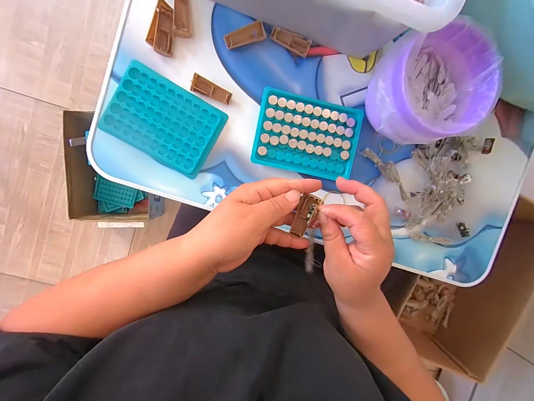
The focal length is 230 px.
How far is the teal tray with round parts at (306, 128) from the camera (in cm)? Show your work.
Opposite edges: (257, 124), (357, 147)
Physical span ≈ 13.3 cm
Span in the image = √((357 - 257)² + (147 - 124)²) = 103 px
Distance from the camera = focal length · physical span / span in the image = 230 · 13.3 / 103 = 29.7 cm
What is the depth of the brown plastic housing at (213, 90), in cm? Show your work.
Opposite edges: (191, 81), (231, 97)
Physical span ≈ 5.3 cm
Span in the image = √((231 - 191)² + (97 - 81)²) = 43 px
Distance from the camera = focal length · physical span / span in the image = 230 · 5.3 / 43 = 28.3 cm
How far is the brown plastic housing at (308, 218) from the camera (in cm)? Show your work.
Opposite edges: (313, 194), (296, 236)
Physical span ≈ 4.9 cm
Span in the image = √((313 - 296)² + (236 - 194)²) = 45 px
Distance from the camera = focal length · physical span / span in the image = 230 · 4.9 / 45 = 25.0 cm
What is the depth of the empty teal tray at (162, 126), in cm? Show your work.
Opposite edges: (113, 92), (213, 147)
Physical span ≈ 14.0 cm
Span in the image = √((213 - 113)² + (147 - 92)²) = 114 px
Distance from the camera = focal length · physical span / span in the image = 230 · 14.0 / 114 = 28.2 cm
